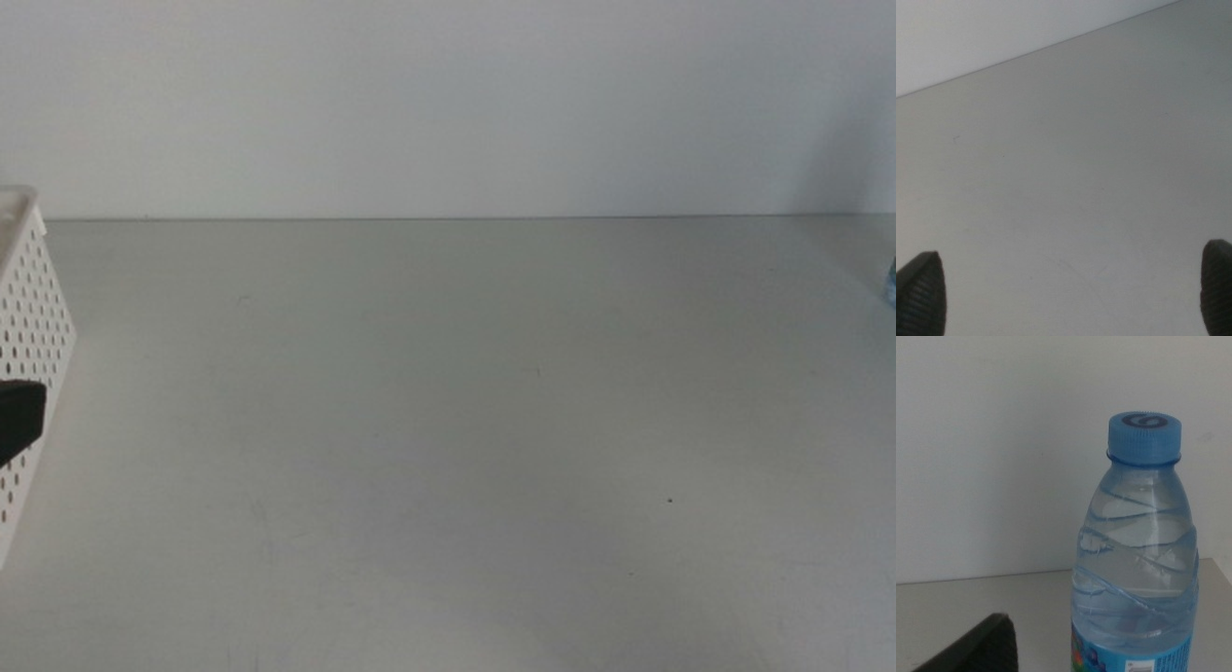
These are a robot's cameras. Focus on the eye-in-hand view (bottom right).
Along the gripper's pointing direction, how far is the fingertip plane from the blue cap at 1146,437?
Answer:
0.094 metres
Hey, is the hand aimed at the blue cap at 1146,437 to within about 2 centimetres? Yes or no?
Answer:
no
